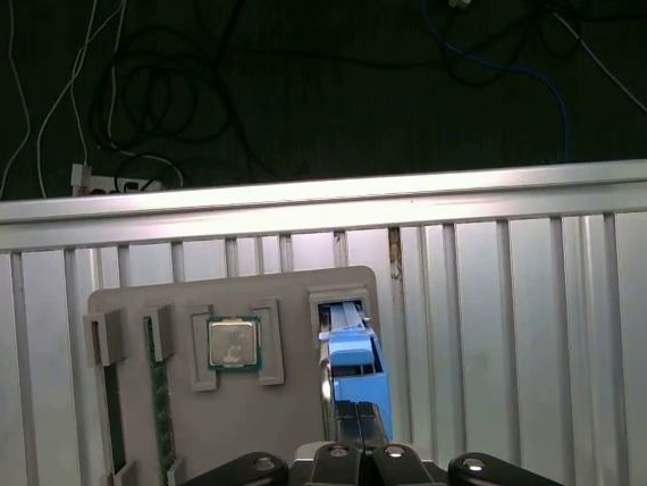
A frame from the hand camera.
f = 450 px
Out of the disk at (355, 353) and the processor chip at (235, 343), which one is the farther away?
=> The processor chip.
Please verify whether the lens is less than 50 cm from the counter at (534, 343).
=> Yes.
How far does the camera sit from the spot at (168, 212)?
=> Approx. 33.0 cm.
